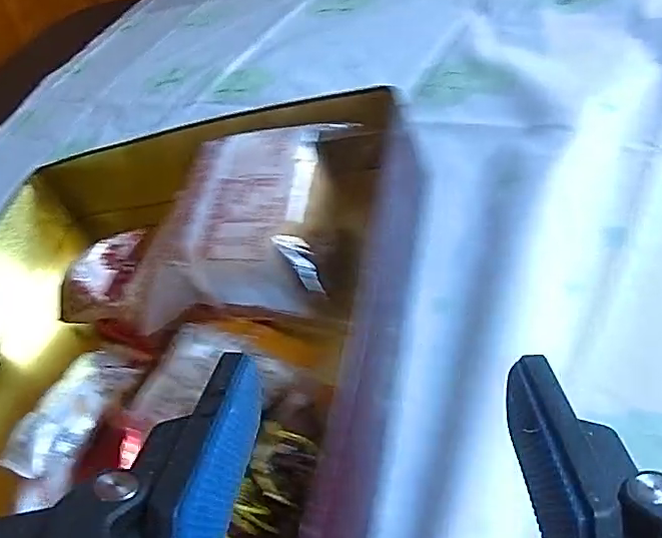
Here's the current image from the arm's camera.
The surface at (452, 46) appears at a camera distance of sixteen inches.
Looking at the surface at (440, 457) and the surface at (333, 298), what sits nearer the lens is the surface at (440, 457).
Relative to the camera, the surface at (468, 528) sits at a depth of eight inches.
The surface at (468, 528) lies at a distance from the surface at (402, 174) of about six inches.
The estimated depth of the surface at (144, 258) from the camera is thirteen inches.
